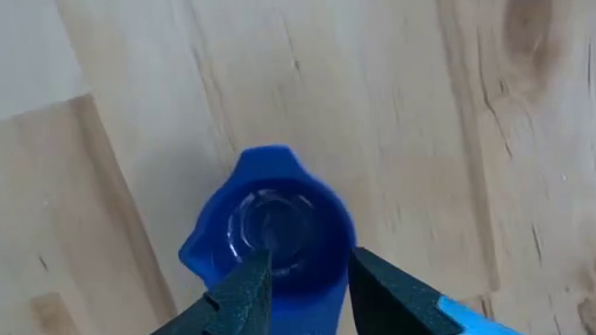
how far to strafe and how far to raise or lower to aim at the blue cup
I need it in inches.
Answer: left: 0.5 inches, then up: 0.1 inches
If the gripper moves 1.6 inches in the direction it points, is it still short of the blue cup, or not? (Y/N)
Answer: N
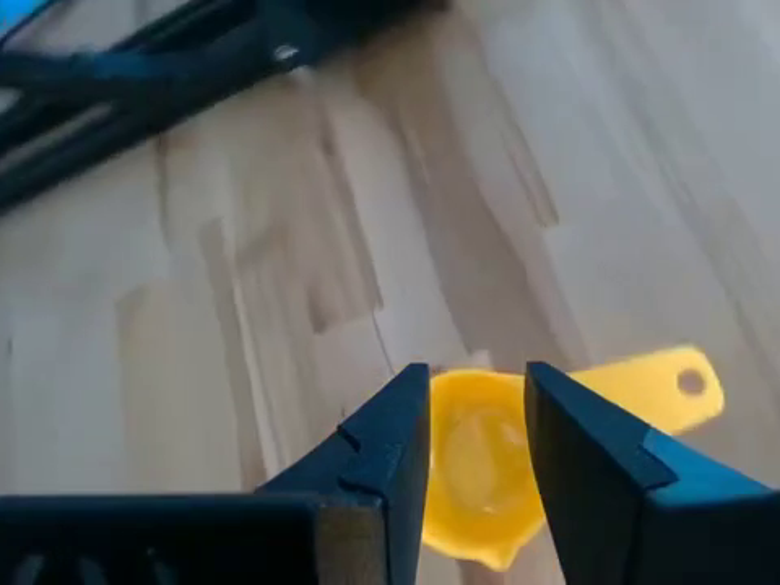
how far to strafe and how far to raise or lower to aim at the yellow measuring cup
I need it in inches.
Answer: right: 0.4 inches, then down: 4.4 inches
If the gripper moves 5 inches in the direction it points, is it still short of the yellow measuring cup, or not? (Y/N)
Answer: N
